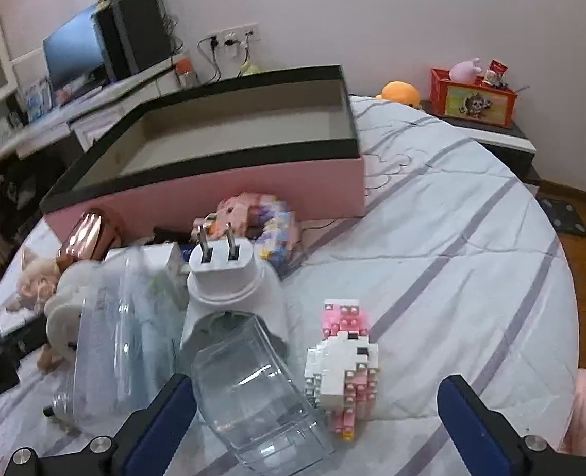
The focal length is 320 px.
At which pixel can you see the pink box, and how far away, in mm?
(218, 187), 212 mm

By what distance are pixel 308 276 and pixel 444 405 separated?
0.362ft

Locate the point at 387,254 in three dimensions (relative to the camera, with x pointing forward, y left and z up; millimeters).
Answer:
(189, -58, -9)

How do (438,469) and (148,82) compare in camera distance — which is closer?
(438,469)

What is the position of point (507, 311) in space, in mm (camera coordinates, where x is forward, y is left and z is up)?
(144, -119, -37)

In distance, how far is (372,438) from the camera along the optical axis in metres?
0.112

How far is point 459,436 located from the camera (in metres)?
0.075

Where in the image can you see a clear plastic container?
(260, 413)

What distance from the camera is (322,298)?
173mm

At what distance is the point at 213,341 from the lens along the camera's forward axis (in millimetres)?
125

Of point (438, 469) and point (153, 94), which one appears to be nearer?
point (438, 469)

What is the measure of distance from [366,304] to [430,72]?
137.4cm

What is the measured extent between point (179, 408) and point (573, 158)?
1.889 meters

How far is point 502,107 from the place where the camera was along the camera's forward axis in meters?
0.969

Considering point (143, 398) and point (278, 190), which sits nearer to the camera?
point (143, 398)

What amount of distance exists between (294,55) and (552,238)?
1.358 meters

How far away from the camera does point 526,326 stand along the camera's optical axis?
0.441ft

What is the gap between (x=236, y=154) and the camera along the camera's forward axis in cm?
19.8

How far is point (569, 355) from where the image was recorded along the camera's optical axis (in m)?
0.118
